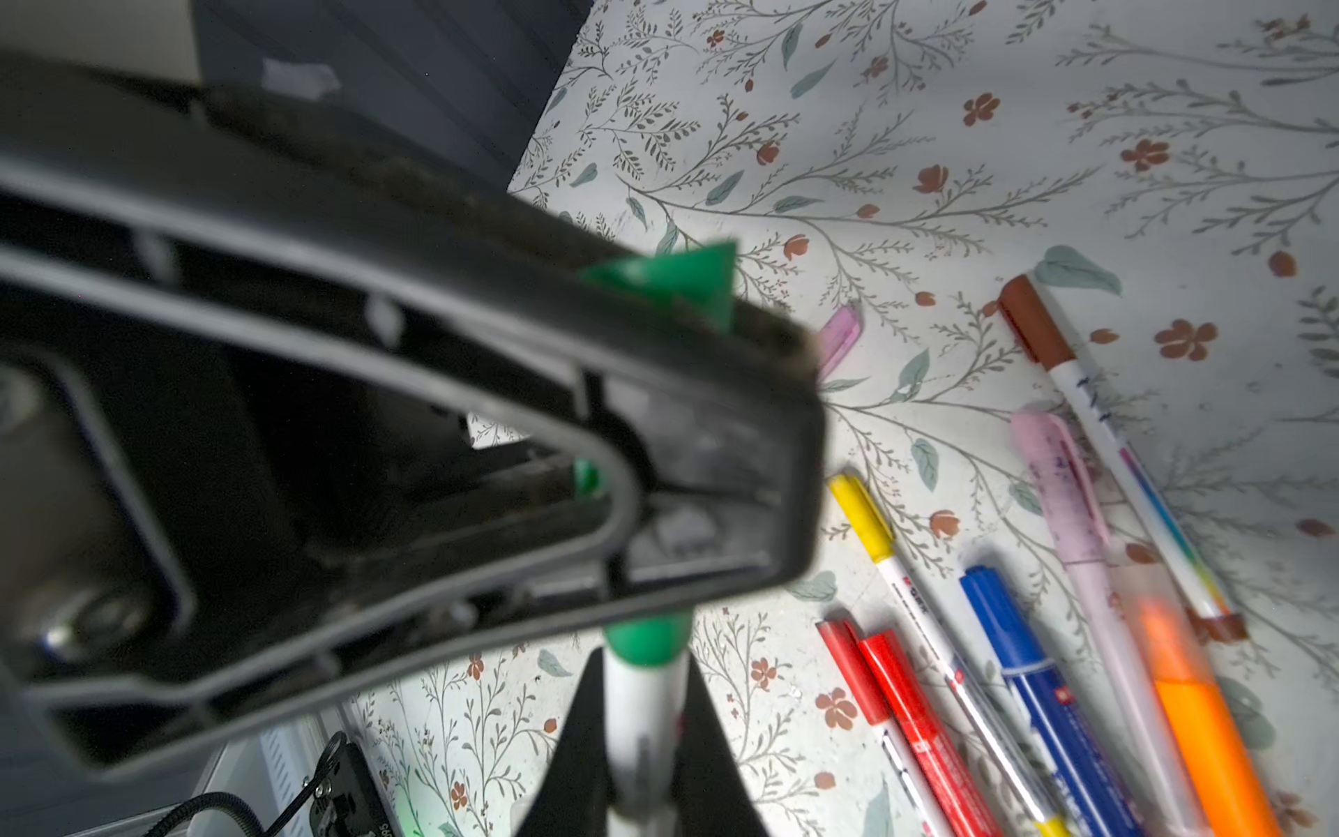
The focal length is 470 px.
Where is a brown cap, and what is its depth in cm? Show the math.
Position in the image: (1039, 335)
Endpoints: (1007, 283), (1057, 365)
Size in pixels = √((1057 - 1007)² + (365 - 283)²) = 96 px
True size ≈ 4.0 cm
Distance from the camera = focal length · true size / size in pixels = 470 · 4.0 / 96 = 19.6 cm
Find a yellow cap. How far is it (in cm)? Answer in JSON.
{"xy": [848, 489], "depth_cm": 22.7}
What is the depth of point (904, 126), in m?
0.27
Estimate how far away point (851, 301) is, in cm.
26.0
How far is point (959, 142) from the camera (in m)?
0.25
